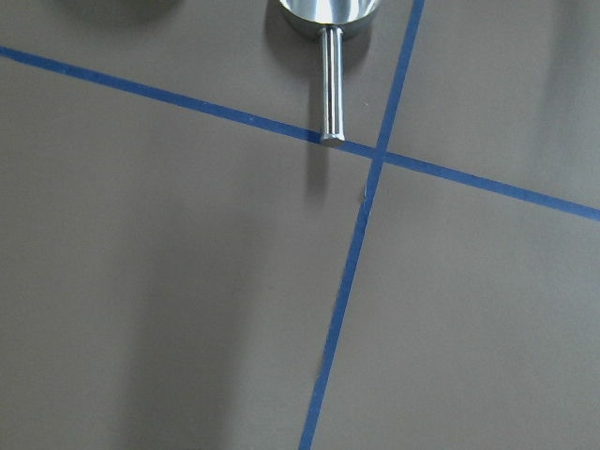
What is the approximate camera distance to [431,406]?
0.373 m

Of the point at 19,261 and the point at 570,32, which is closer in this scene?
the point at 19,261

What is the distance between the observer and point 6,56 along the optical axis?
0.379 m

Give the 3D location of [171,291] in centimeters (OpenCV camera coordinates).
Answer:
(-11.1, 5.8, 37.0)

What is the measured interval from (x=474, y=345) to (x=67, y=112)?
410 mm

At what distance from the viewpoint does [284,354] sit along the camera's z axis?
37.1 centimetres

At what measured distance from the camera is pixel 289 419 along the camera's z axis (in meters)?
0.367

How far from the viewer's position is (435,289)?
0.381m

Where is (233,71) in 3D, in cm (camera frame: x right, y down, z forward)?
(-6.0, -13.6, 38.7)

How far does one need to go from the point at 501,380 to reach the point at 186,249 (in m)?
0.296

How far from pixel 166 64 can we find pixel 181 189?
4.48 inches

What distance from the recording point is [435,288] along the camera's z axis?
381mm

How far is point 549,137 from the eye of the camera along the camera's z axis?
1.300ft

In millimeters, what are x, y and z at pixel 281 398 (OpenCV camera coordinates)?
(-16, 149, 368)

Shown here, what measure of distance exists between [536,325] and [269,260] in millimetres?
243

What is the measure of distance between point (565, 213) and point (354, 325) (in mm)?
217

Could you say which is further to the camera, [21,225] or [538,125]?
[538,125]

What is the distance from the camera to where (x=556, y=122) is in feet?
1.304

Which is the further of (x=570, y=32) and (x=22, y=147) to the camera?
(x=570, y=32)

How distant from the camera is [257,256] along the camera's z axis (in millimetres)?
376

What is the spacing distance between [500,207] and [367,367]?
7.29 inches
